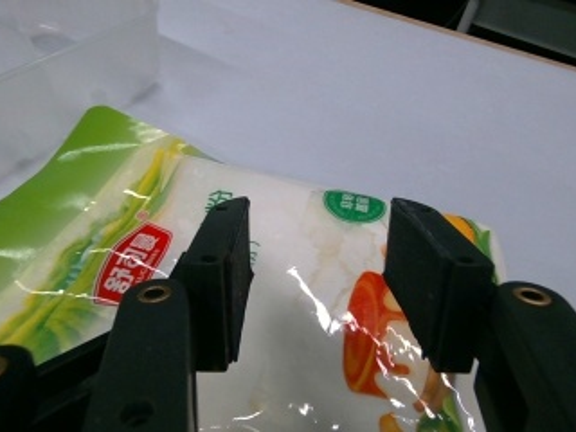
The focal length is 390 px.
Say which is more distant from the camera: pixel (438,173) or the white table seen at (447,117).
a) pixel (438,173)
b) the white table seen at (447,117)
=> b
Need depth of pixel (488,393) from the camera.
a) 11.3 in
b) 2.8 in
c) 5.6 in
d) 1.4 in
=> b
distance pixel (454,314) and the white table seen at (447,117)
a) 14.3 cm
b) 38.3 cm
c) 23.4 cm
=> c
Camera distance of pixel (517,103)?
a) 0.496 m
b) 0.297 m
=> b
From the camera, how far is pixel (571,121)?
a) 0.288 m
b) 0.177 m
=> a
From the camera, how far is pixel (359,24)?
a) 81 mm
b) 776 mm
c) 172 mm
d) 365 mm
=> d
